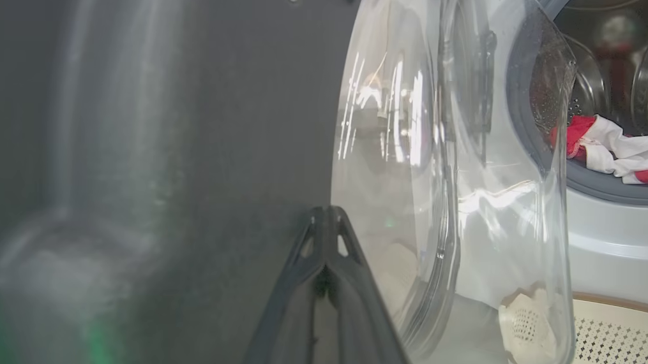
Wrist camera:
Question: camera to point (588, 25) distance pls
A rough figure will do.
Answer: around 55 centimetres

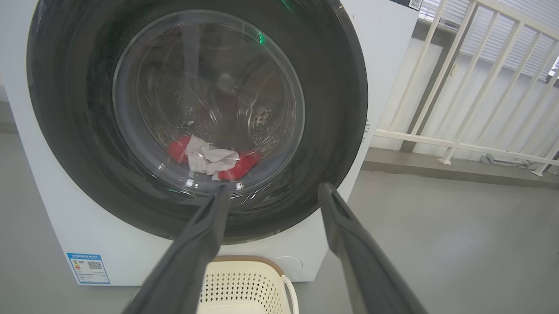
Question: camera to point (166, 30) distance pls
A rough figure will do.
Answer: around 30 centimetres

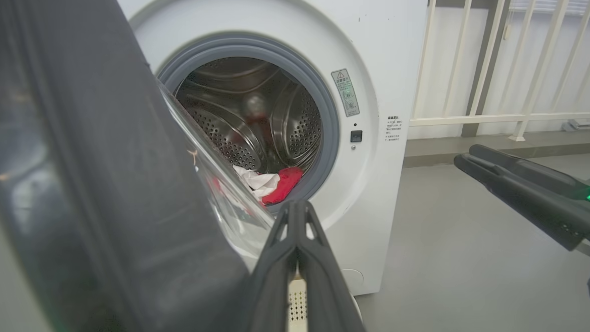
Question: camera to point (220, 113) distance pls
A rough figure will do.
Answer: around 75 centimetres

